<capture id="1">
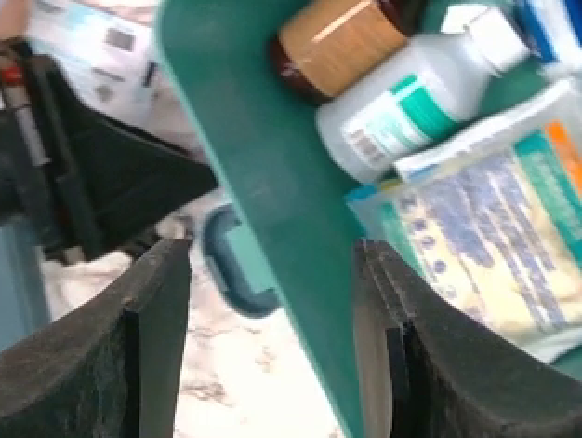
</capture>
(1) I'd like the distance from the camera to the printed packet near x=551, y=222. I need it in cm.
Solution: 29.3 centimeters
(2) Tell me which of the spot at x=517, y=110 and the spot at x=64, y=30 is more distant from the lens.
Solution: The spot at x=64, y=30
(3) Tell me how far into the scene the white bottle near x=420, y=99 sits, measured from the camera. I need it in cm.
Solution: 32.3 centimeters
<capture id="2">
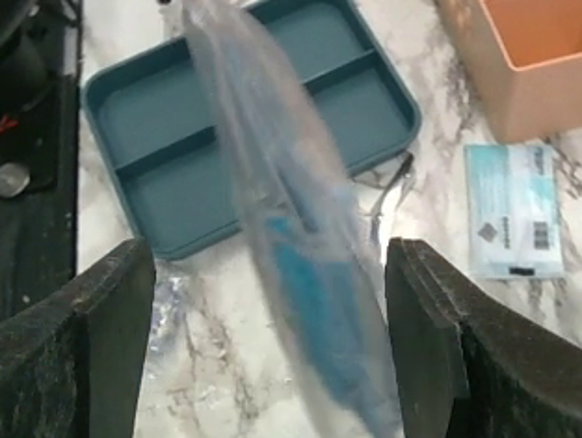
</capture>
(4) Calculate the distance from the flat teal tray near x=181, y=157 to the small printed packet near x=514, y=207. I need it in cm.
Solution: 24.0 centimeters
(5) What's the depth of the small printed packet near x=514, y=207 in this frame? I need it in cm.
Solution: 49.2 centimeters
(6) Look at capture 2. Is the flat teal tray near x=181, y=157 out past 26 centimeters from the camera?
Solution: Yes
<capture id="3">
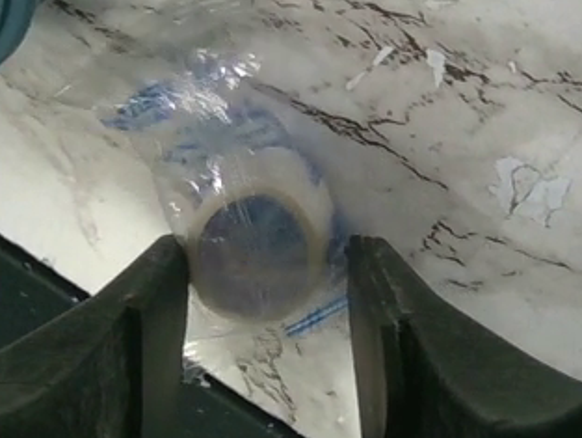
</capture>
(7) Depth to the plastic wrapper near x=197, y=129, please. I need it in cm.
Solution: 15.1 centimeters
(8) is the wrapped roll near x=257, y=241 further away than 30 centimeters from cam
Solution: No
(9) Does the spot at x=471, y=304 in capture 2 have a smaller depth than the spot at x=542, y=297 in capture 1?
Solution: Yes
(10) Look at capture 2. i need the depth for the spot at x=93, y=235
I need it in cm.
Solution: 53.7 centimeters
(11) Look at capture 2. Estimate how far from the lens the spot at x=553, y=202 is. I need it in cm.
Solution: 49.2 centimeters
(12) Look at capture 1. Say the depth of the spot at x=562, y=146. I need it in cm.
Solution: 28.6 centimeters
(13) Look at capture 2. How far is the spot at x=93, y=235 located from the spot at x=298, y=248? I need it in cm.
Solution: 41.1 centimeters
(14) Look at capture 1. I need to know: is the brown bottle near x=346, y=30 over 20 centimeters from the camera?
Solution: Yes
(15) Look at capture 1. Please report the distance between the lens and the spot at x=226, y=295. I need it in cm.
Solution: 31.3 centimeters
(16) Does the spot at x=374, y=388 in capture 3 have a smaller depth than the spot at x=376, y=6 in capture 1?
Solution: Yes
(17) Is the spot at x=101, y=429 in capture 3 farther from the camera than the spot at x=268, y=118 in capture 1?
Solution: No
